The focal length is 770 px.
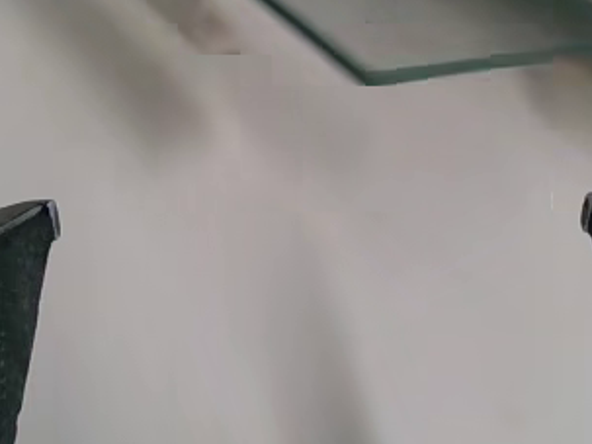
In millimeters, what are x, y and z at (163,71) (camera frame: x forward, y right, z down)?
(244, -42, -48)

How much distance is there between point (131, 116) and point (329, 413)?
0.111 m

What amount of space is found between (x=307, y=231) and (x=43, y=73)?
0.104 meters

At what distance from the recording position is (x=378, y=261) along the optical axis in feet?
0.650

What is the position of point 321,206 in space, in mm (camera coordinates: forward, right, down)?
(211, 7, -4)

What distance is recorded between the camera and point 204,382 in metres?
0.172

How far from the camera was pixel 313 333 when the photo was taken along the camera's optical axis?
18.3cm

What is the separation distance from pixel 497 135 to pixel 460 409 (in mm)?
98

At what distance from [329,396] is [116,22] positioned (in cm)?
15.3

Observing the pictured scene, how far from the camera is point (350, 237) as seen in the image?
204 millimetres

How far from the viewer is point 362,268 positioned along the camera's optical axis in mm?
196

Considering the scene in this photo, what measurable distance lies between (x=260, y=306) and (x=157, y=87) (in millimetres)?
88

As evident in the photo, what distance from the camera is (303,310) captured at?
0.614 ft

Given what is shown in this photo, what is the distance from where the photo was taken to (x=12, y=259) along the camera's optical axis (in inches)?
3.48

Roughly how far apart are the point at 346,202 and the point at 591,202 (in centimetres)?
11.3

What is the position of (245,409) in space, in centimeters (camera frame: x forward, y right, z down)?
(16.8, -1.1, 4.0)

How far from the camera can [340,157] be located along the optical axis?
22.3 cm

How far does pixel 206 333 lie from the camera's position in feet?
0.595
